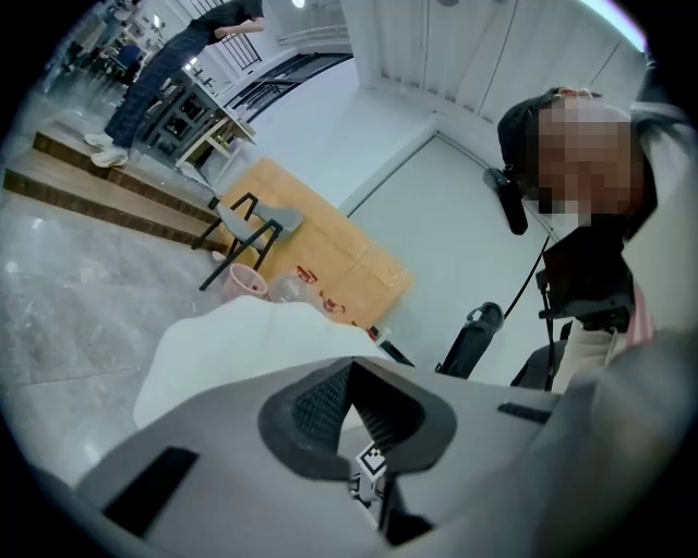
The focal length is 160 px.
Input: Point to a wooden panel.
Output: x=317, y=245
